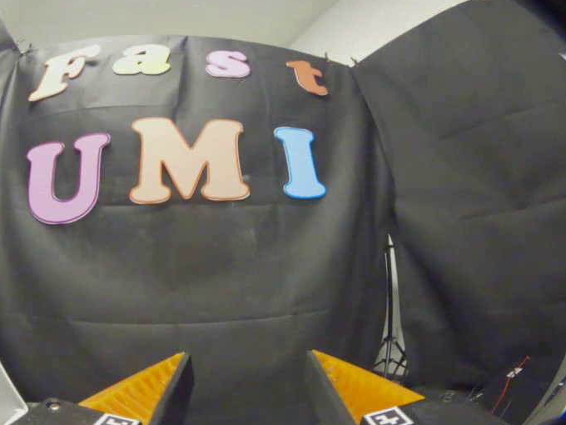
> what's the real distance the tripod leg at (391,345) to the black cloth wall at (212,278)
95.9 cm
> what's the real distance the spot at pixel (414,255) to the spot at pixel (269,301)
62.4 cm
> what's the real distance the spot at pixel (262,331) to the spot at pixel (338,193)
54.5 cm
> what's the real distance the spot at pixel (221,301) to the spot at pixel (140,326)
22.0 cm
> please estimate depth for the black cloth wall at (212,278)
63.3 cm
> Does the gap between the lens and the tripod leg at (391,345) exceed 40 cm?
Yes
